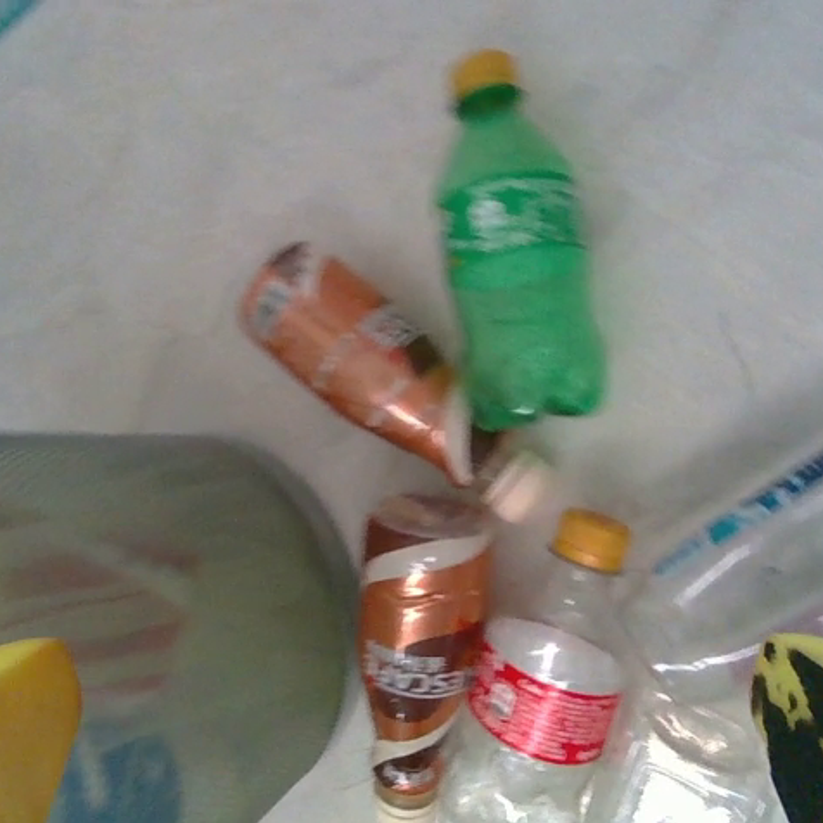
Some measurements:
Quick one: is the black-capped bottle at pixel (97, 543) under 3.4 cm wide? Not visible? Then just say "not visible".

not visible

